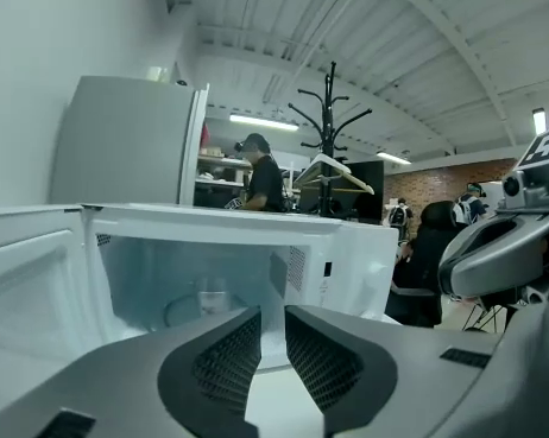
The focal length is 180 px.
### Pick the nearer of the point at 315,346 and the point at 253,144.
The point at 315,346.

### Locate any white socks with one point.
I can't tell, because I don't see any white socks.

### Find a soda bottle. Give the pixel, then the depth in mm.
I don't see any soda bottle in this image.

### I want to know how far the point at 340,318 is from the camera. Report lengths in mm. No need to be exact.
81 millimetres.

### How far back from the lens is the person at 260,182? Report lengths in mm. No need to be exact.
1223 millimetres.

